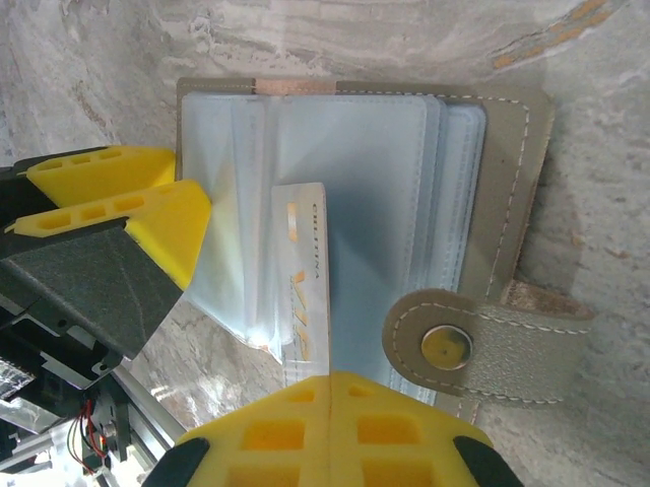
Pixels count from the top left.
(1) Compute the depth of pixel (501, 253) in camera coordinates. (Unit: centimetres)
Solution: 9.3 cm
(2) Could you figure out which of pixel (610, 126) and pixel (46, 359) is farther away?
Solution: pixel (46, 359)
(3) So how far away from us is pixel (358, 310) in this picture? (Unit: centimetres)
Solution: 12.2 cm
